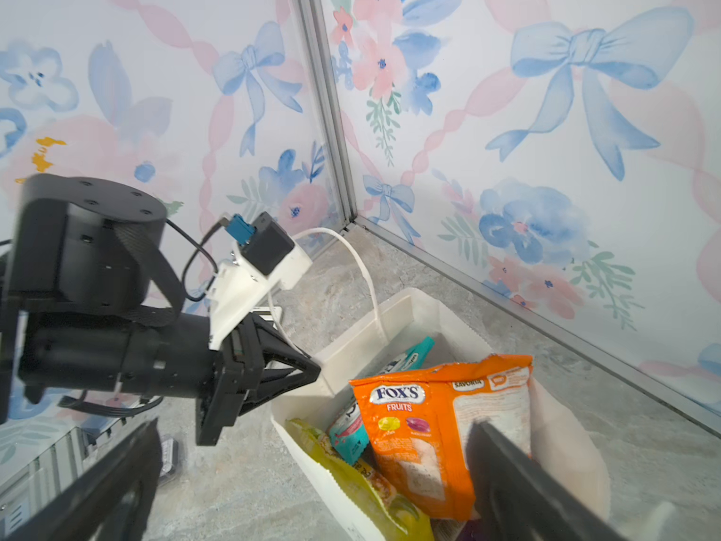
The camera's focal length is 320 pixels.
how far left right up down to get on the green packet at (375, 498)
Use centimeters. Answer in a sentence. To line the gripper up with the green packet at (375, 498), it should move 4.5 centimetres to the right and 15.9 centimetres down.
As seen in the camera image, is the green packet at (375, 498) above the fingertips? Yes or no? No.
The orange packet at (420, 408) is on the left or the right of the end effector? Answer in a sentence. In the photo, the orange packet at (420, 408) is found to the right of the gripper.
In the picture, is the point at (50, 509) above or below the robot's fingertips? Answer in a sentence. The point at (50, 509) appears below the robot's fingertips in the picture.
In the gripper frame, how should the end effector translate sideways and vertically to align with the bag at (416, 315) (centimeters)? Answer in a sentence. To center the bag at (416, 315) on the tool axis, the gripper moves 10.7 centimetres to the right and 10.9 centimetres down.
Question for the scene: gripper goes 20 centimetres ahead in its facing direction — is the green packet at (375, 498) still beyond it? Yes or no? no
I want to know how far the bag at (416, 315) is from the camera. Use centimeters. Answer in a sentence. The distance between the lens and the bag at (416, 315) is 32.5 centimetres.
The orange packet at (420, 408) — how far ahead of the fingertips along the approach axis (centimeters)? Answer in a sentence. The gripper's remaining advance to be level with the orange packet at (420, 408) is 10.6 centimetres.
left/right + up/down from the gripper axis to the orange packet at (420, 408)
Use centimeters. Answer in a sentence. To line the gripper up with the orange packet at (420, 408) in its own frame, it should move 8.2 centimetres to the right and 11.8 centimetres down.
